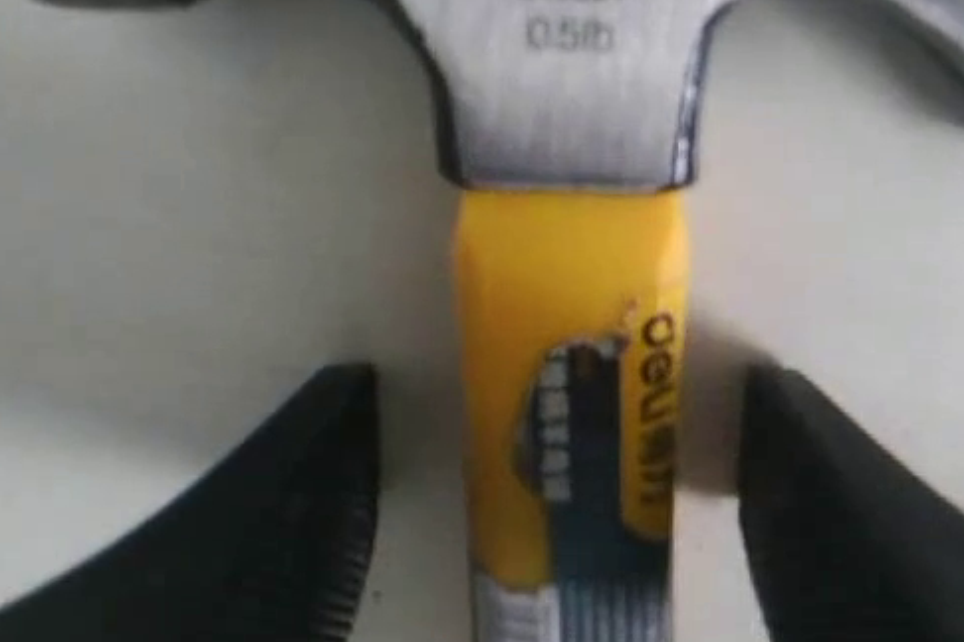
Along the hand's own axes, what displacement gets it to the hammer at [562, 125], in cm? Answer in JSON. Count left and down and forward as positive.
Answer: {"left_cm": 0, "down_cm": -5, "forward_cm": -2}
